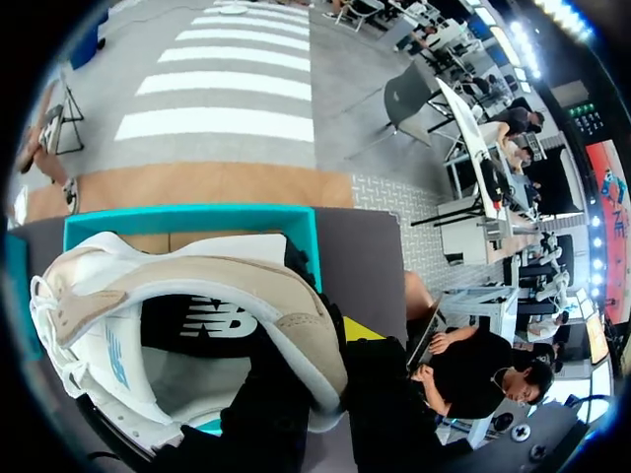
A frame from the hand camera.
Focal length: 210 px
[request] How much is the distance from the spot at pixel [355, 274] to the spot at pixel [438, 258]? Use m.
[reply] 1.78
[request] From the camera's point of view, which is nearer: the teal shoebox at pixel [301, 225] or the spot at pixel [468, 195]?
[reply] teal shoebox at pixel [301, 225]
[request] Tell me the distance between the camera and the spot at pixel [432, 339]. Use m.
[reply] 0.80
